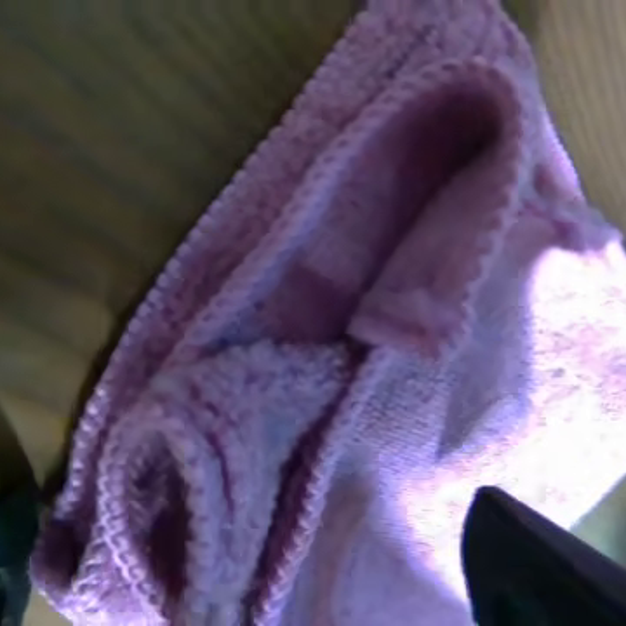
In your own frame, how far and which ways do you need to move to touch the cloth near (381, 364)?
right 2.1 centimetres, up 2.9 centimetres, forward 0.1 centimetres
